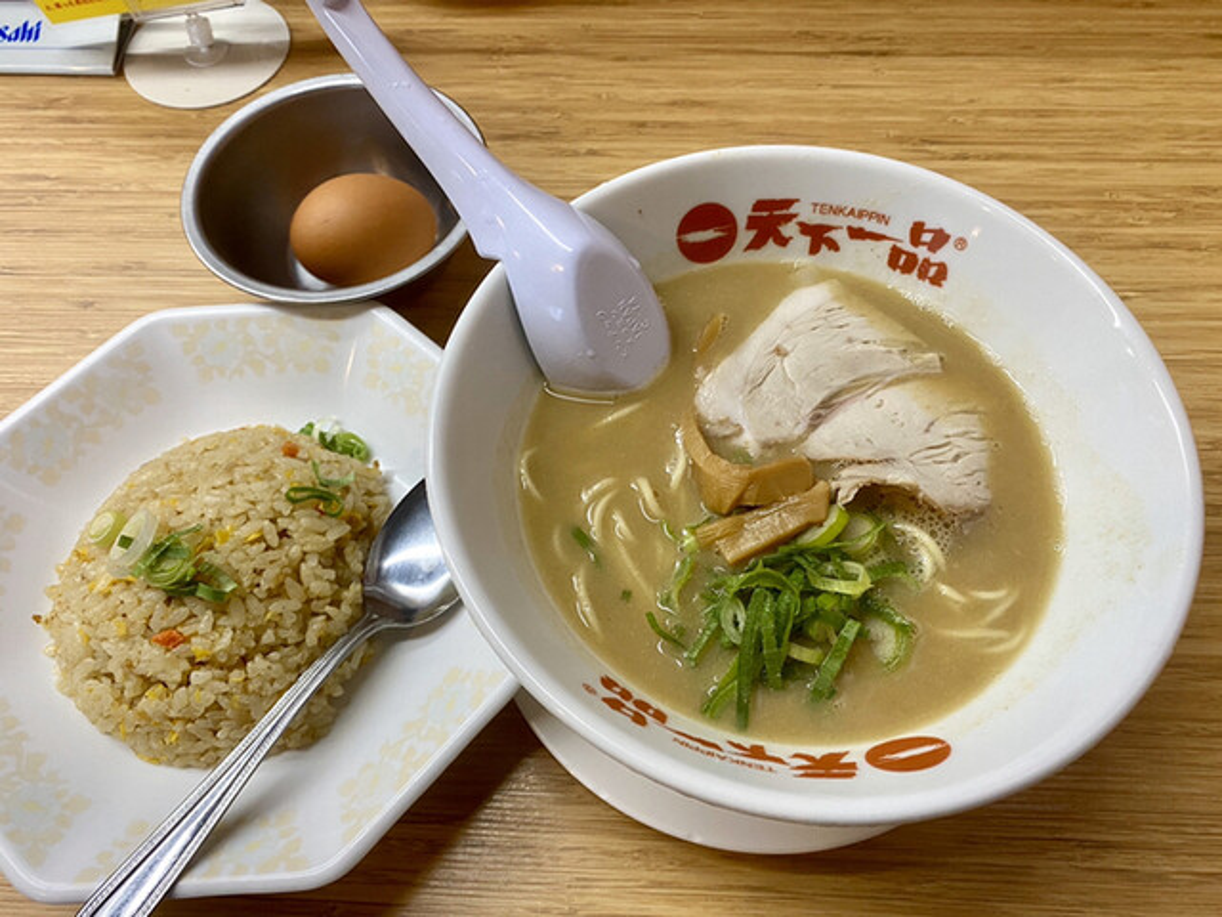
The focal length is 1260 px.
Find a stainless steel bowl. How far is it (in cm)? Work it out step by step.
Pixel: (285, 170)
Opposite edges: (186, 224), (476, 128)
Span in the image = √((476 - 186)² + (224 - 128)²) = 305 px
Physical span ≈ 11.3 cm
Distance from the camera = focal length × physical span / span in the image = 1260 × 11.3 / 305 = 46.7 cm
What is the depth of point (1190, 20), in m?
0.50
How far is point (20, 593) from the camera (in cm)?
39.9
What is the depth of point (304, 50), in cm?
52.0
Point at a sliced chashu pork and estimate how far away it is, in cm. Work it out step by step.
Pixel: (848, 404)
Opposite edges: (737, 350), (986, 469)
Span in the image = √((986 - 737)² + (469 - 350)²) = 276 px
Physical span ≈ 8.0 cm
Distance from the camera = focal length × physical span / span in the image = 1260 × 8.0 / 276 = 36.5 cm
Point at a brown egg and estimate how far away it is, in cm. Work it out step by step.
Pixel: (361, 228)
Opposite edges: (289, 239), (436, 216)
Span in the image = √((436 - 289)² + (239 - 216)²) = 149 px
Physical span ≈ 5.2 cm
Distance from the camera = focal length × physical span / span in the image = 1260 × 5.2 / 149 = 44.0 cm
